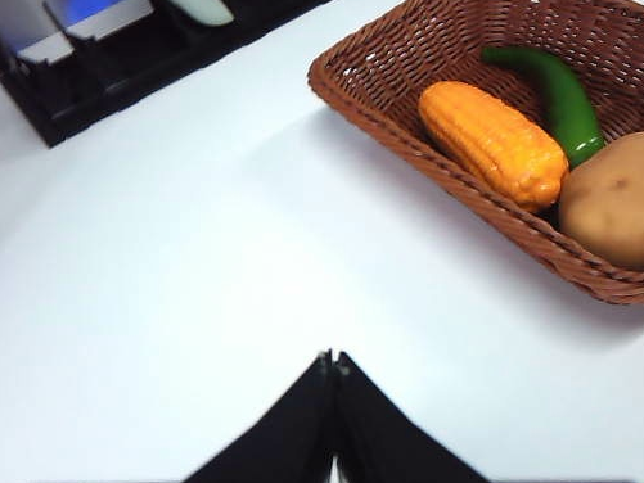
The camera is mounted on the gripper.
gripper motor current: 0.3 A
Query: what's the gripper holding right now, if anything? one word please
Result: nothing
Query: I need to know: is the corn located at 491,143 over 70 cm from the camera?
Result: no
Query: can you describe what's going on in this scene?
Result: a dark gripper is over a mostly empty white surface. there's a woven basket with a corn cob, a potato and a long green vegetable on the right, and part of a black rack shows in the top left corner.
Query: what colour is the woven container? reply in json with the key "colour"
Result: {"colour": "brown"}
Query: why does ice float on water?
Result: ice floats because it's less dense than liquid water.
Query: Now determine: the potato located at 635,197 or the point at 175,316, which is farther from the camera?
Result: point at 175,316
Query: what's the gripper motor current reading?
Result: the gripper motor current is 0.3 A.
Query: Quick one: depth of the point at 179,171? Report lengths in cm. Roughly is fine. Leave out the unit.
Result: 48
